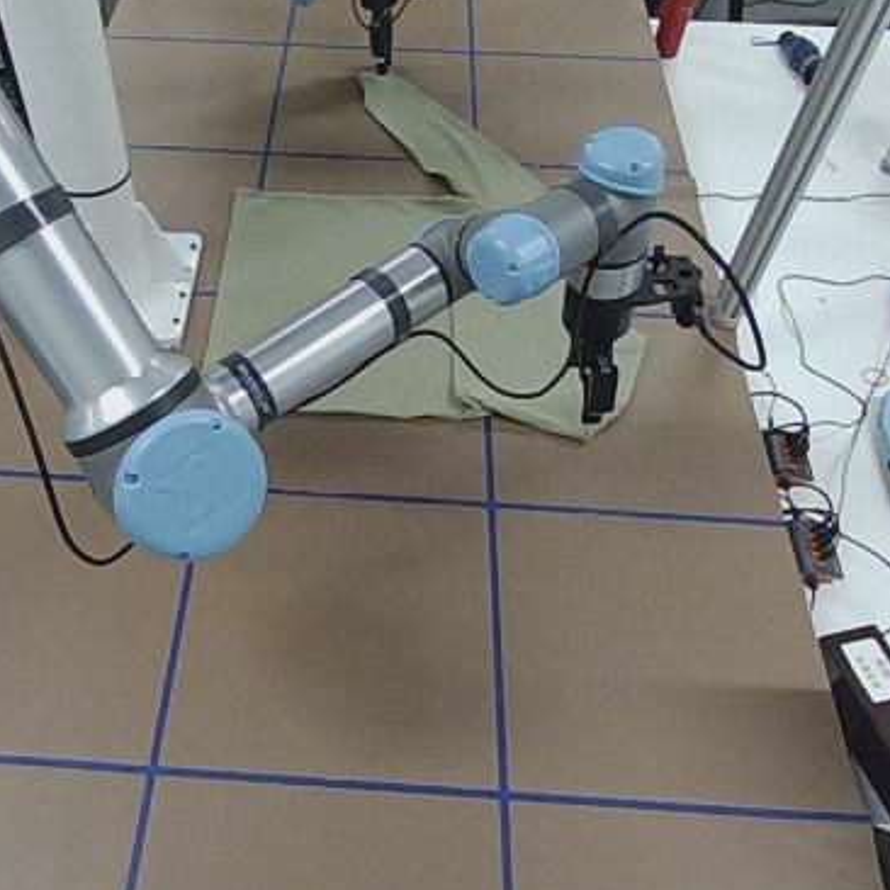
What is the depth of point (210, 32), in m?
1.981
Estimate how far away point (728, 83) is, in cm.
206.0
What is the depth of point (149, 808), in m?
1.000
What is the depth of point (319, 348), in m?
0.850
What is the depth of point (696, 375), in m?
1.388
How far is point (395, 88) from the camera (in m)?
1.849
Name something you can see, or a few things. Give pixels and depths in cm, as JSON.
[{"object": "red bottle", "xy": [682, 1], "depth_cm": 200.9}]
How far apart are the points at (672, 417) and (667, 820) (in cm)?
61.2
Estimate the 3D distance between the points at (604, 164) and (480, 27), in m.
1.449
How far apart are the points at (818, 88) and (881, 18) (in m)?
0.109
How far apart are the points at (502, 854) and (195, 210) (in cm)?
120.3
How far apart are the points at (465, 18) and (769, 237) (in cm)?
109.1
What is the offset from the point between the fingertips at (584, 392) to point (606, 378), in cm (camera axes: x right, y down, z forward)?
-1.0, 0.1, -11.6
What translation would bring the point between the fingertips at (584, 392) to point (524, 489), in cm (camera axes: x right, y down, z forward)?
-2.9, 10.9, 19.4
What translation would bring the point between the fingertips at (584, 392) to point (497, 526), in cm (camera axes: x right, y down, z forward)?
-7.3, 16.0, 15.9
